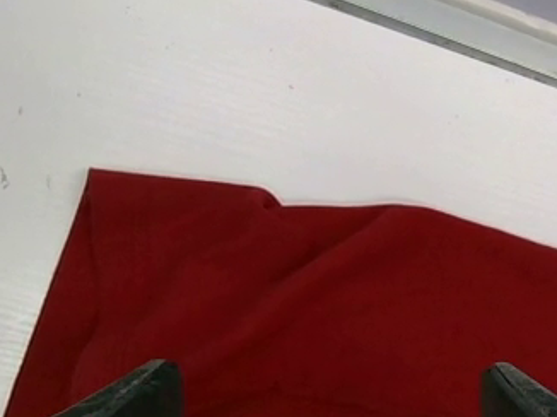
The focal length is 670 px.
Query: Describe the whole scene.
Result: A piece of dark red cloth with a few soft folds lies on a white surface marked with small scuffs. A grey strip and a pale edge cross the top right corner. Two dark gripper tips poke in at the bottom of the view.
Query: So is the point at <489, 24> left of the fingers, or right of them?
Result: right
Query: Would the hand remain short of the point at <489, 24> following a 500mm forward move along its axis? Answer yes or no.
Result: no
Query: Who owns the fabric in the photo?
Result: Can't tell from the photo.
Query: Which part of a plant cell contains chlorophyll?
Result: Chlorophyll is found in the chloroplasts.
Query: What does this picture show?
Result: It shows a red cloth lying on a white surface, with the dark tips of a gripper at the bottom edge.
